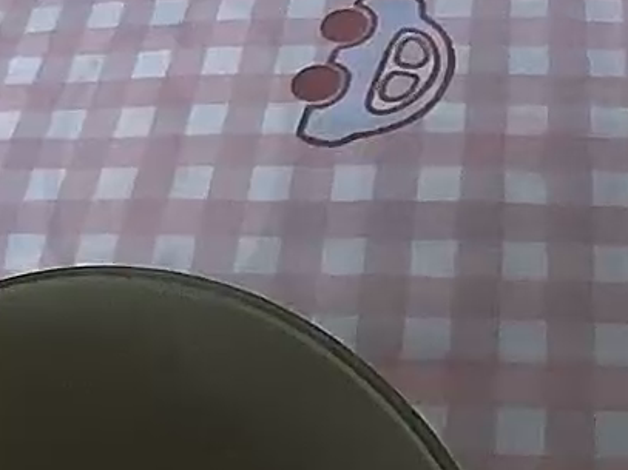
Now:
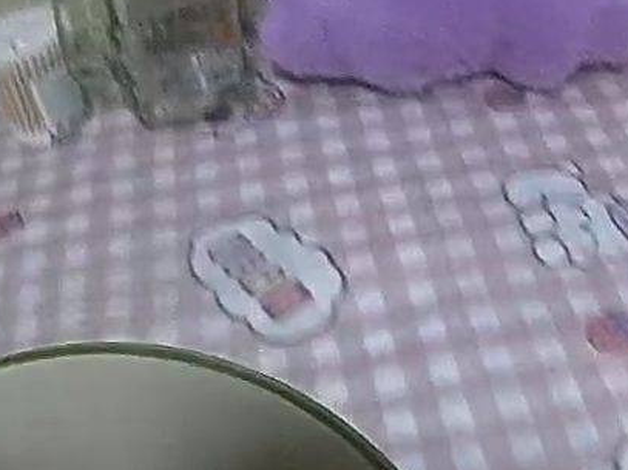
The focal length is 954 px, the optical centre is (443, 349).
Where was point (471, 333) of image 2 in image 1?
out of view
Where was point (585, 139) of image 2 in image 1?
out of view
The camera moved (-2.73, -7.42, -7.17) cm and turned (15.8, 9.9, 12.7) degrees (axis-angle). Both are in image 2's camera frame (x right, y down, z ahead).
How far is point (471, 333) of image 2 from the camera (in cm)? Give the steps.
Match in image 1: out of view, so can't triangulate
Estimated depth ~ 43.0 cm
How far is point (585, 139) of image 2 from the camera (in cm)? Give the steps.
Match in image 1: out of view, so can't triangulate
Estimated depth ~ 52.4 cm
